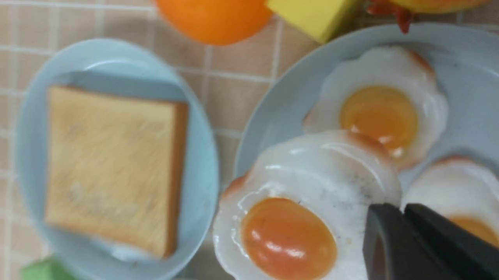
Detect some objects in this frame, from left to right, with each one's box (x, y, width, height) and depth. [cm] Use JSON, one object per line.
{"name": "light blue plate", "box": [16, 39, 203, 241], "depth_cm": 26.8}
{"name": "toast bread slice", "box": [45, 86, 143, 172], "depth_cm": 25.8}
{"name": "orange fruit", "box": [157, 0, 116, 45], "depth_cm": 18.9}
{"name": "light blue plate", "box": [234, 23, 265, 166], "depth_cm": 17.9}

